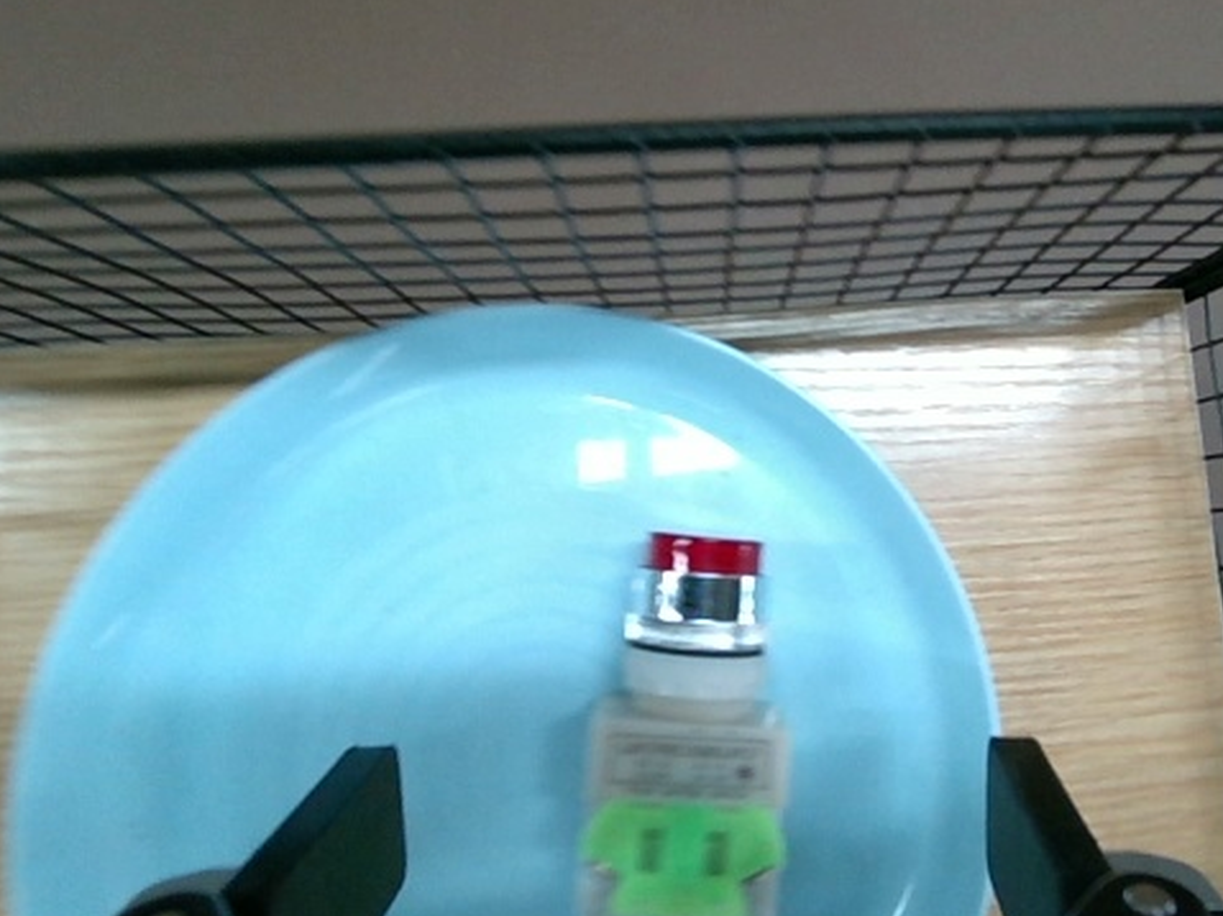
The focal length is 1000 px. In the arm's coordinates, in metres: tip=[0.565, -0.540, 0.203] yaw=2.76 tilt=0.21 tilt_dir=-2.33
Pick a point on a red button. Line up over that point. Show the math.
Red button: at (681, 776)
Spot straight below the gripper: (698, 723)
Error right in the image ~ -0.004 m
Error up in the image ~ -0.010 m
Image right, in the arm's axes = (cos(yaw), sin(yaw)) = (cos(2.76), sin(2.76)) = (-0.928, 0.372)
Image up, in the arm's axes = (-sin(yaw), cos(yaw)) = (-0.372, -0.928)
Move = error right * image right + error up * image up = -0.004 * (-0.928, 0.372) + (-0.010) * (-0.372, -0.928) = (0.007, 0.008) m
Target = tip + move = (0.565, -0.540) + (0.007, 0.008) = (0.572, -0.532) m
Distance to move = sqrt(0.007**2 + 0.008**2) = 0.011 m
Lined up to begin with (within 0.02 m)? 0.011 < 0.02, so yes
